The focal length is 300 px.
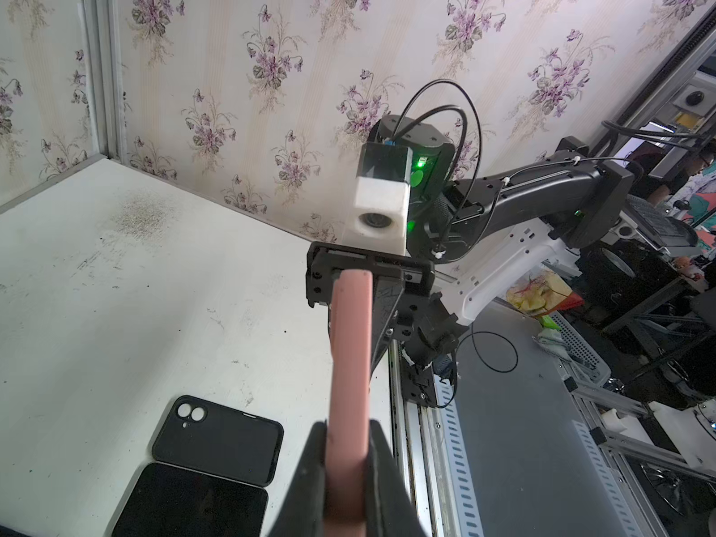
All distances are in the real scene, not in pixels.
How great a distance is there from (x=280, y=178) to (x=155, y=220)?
297mm

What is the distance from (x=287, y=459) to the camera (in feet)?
1.345

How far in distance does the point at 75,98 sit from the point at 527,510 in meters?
1.104

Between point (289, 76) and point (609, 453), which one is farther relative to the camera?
point (609, 453)

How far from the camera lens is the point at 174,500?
32.7 cm

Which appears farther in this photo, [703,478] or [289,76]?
[703,478]

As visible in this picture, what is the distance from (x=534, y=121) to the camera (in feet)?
2.193

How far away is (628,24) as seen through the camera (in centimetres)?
56.6

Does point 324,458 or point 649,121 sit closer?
point 324,458

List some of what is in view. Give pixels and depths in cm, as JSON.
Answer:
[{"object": "pink phone case", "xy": [349, 354], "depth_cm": 8.8}]

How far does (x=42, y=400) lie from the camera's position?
339 mm

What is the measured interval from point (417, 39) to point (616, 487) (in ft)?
3.052

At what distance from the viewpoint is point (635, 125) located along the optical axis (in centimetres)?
63.0

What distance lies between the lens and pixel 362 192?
0.169m

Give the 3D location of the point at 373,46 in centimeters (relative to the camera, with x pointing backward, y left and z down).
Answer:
(-59.7, -2.9, -41.4)

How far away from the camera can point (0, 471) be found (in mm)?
290

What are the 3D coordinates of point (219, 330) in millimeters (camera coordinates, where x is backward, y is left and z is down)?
(-491, 231, 96)

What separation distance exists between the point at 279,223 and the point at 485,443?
675mm
